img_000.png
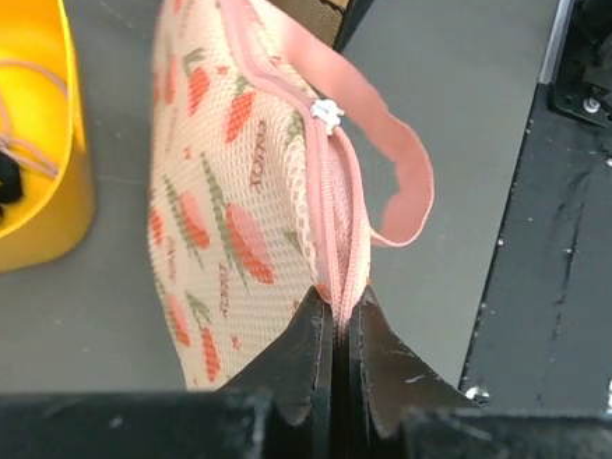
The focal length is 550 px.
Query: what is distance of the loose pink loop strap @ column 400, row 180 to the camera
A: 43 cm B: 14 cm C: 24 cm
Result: A
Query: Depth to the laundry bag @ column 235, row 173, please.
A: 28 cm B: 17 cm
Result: B
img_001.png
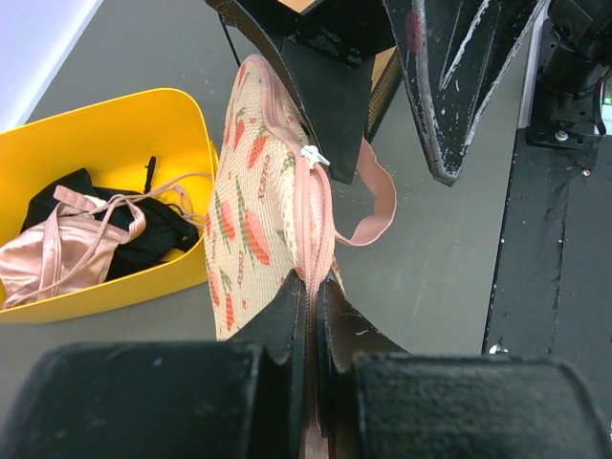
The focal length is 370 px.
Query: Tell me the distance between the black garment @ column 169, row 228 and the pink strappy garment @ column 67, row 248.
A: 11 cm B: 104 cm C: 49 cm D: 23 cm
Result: A
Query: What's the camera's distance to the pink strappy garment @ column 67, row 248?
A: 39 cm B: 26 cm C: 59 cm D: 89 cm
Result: A
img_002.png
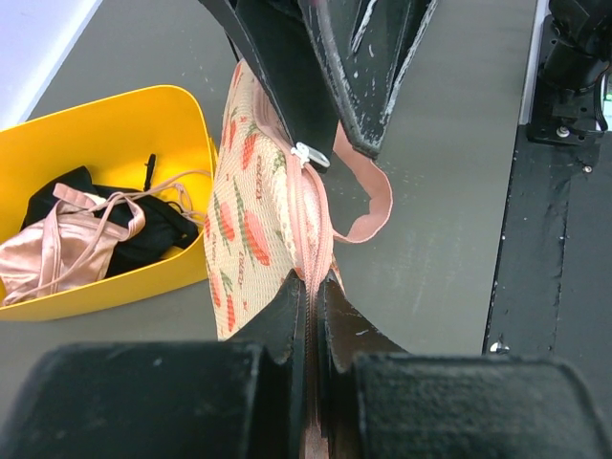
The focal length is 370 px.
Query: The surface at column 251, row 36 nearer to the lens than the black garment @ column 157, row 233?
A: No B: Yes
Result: B
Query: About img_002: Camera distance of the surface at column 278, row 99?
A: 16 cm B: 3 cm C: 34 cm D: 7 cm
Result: A
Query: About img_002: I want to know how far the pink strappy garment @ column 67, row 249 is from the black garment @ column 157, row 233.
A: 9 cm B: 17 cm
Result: A
